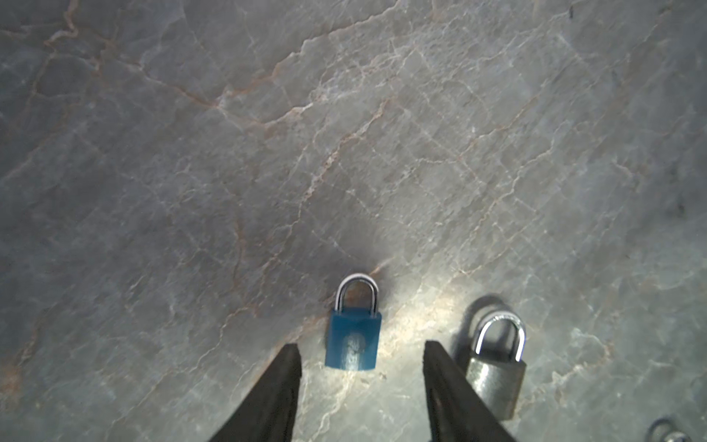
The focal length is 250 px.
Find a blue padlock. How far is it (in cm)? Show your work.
Pixel: (354, 326)
Endpoints: (330, 318), (380, 325)
Apparent span = √((380 − 330)² + (325 − 318)²) = 50 px
Physical span ≈ 2.4 cm
Distance = focal length × physical span ÷ apparent span = 250 × 2.4 ÷ 50 = 12.0 cm
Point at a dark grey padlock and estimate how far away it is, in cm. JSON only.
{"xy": [494, 373], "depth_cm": 12.1}
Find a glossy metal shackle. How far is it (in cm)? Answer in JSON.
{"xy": [359, 277], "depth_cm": 12.2}
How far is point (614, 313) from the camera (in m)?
0.14
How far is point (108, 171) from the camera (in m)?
0.11
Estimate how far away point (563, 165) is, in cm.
12.7
